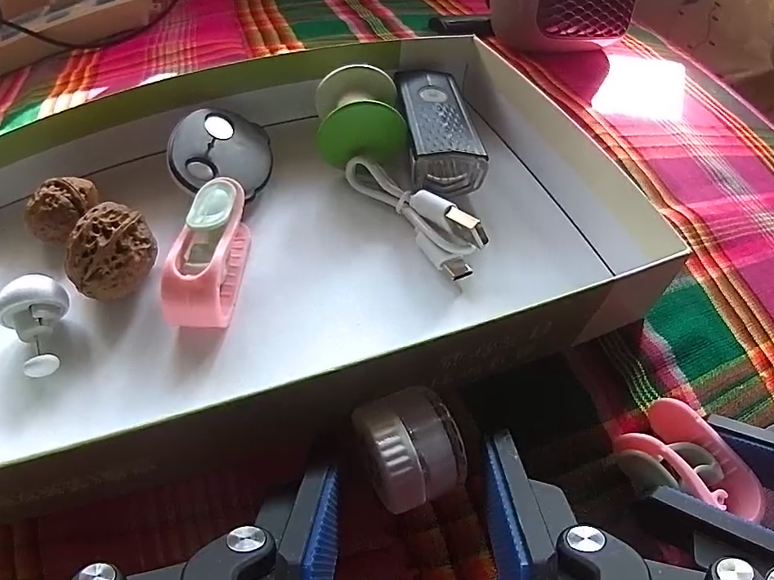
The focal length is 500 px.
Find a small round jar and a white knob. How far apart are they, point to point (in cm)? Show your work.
Small round jar: pixel (409, 455), depth: about 10.3 cm
White knob: pixel (33, 312), depth: about 11.9 cm
Difference in the image plane: about 11.6 cm
Depth difference = 11.9 - 10.3 = 1.6 cm
Straight-line distance = sqrt(difference in the image plane^2 + depth difference^2) = sqrt(11.6^2 + 1.6^2) = 11.7 cm
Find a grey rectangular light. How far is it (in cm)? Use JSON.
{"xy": [438, 128], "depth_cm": 17.7}
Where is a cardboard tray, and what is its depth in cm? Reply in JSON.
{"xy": [332, 390], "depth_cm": 10.7}
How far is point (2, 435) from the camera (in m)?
0.112
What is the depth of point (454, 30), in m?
0.292
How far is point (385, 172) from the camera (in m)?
0.176
